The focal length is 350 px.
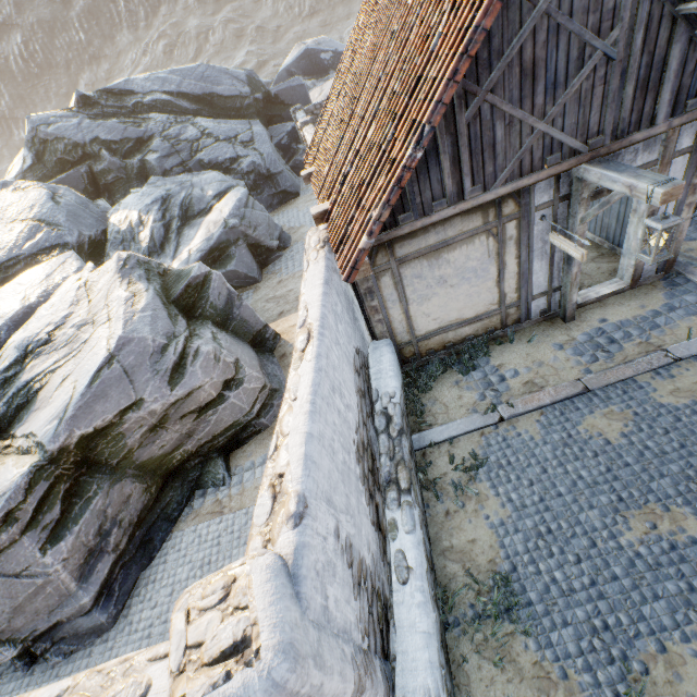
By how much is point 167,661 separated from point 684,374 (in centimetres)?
722

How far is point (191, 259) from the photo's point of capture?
458 inches

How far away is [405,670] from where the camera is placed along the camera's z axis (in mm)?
3258

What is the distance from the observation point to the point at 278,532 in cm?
243

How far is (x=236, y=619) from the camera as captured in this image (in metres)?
1.92

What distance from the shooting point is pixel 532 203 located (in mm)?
5402

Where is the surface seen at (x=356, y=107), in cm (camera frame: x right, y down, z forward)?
(16, -459, 663)

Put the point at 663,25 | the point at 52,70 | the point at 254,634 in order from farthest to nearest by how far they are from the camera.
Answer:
the point at 52,70 → the point at 663,25 → the point at 254,634

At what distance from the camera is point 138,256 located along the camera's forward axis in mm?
7805

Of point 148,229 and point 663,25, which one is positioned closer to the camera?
point 663,25

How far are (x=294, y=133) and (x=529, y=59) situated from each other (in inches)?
780

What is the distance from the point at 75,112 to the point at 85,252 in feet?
36.9

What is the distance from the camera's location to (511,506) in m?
4.83

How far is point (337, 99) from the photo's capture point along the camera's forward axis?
332 inches

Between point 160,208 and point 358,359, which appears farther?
point 160,208

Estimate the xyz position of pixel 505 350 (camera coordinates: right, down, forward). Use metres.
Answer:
(3.07, 0.03, 6.79)

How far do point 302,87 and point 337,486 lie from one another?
982 inches

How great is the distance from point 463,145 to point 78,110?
22295mm

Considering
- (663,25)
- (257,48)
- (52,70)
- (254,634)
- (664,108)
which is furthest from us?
(52,70)

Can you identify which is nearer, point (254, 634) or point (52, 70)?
point (254, 634)

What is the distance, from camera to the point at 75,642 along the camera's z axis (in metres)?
5.34

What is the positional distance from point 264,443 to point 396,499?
11.4 feet

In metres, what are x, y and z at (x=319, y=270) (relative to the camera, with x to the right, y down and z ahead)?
(-0.43, -1.15, 5.16)
